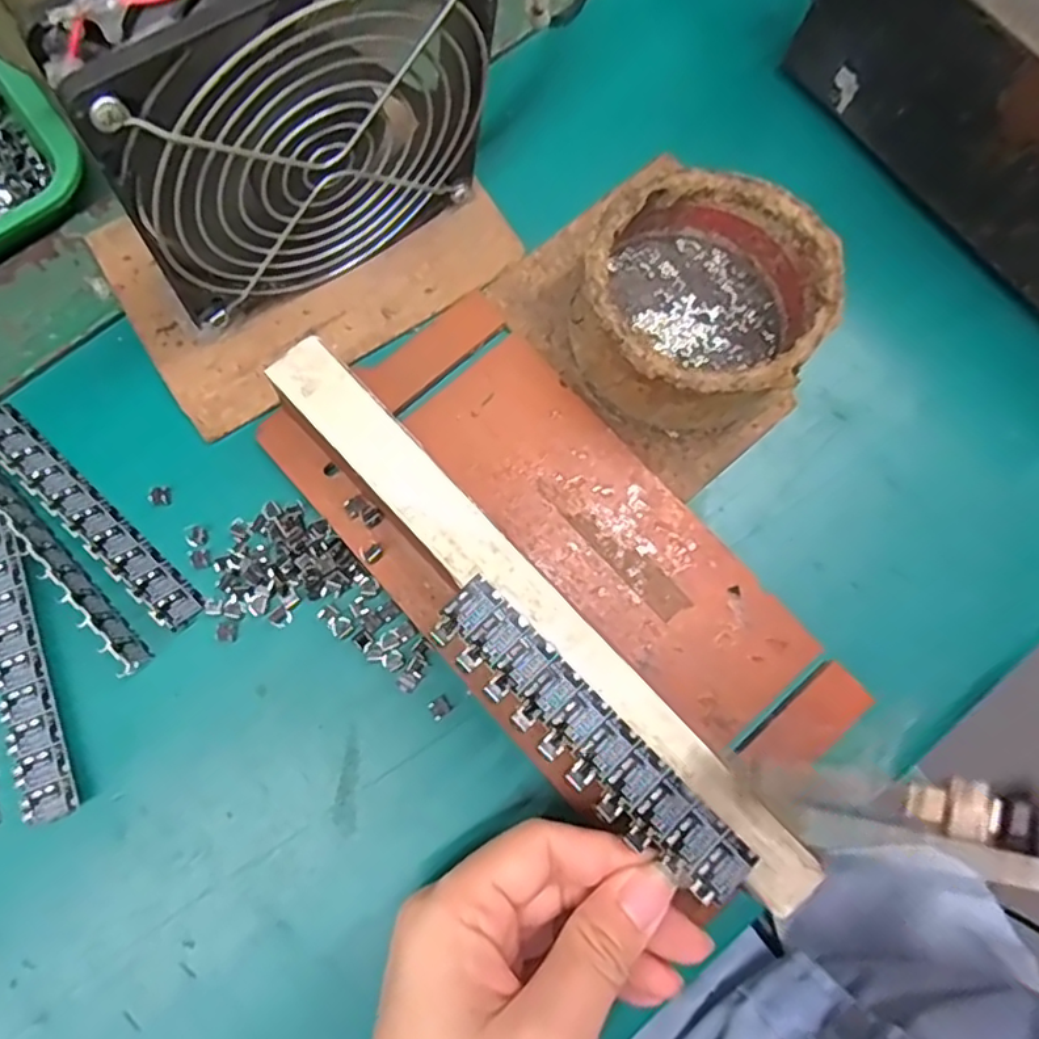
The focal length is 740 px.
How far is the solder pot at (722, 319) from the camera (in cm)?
26.2
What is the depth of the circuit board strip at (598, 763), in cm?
21.0
